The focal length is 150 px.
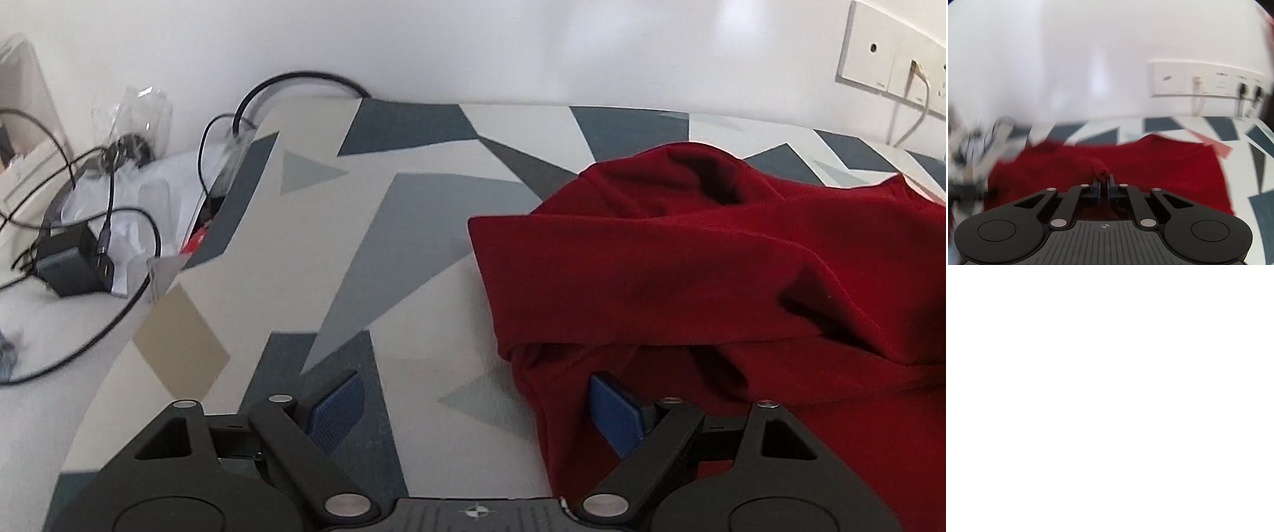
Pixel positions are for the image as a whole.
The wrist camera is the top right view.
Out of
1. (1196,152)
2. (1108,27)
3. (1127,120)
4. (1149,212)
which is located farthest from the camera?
(1127,120)

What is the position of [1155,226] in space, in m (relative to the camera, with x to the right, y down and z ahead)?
(0.021, 0.035, 0.053)

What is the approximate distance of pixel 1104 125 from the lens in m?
0.409

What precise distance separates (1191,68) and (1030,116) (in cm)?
52.8

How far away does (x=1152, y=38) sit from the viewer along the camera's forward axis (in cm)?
29.6

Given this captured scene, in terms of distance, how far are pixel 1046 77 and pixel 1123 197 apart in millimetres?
425

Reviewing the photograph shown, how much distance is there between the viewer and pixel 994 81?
0.429m

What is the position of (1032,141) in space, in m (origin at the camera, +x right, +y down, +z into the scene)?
(-0.199, 0.002, 0.394)

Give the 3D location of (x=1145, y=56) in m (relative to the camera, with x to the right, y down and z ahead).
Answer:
(0.104, -0.210, 0.328)

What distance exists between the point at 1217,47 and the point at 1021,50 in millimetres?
567

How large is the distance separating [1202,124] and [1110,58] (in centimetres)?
29.5

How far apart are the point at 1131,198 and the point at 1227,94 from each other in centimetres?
45.6

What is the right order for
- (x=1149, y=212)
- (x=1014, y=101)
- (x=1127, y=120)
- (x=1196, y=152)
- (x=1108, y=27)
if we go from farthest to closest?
(x=1014, y=101)
(x=1127, y=120)
(x=1108, y=27)
(x=1196, y=152)
(x=1149, y=212)

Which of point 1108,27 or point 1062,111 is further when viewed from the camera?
point 1062,111

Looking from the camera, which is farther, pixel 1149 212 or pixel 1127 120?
pixel 1127 120

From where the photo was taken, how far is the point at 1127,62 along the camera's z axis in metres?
0.345

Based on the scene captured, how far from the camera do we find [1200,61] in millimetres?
298

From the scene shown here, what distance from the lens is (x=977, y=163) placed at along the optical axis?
1.203ft

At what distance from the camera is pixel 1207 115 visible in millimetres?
375

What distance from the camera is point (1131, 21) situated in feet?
0.921

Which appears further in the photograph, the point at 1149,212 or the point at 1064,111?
the point at 1064,111

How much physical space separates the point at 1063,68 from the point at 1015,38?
0.203 m

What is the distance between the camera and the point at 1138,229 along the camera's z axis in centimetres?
5.2
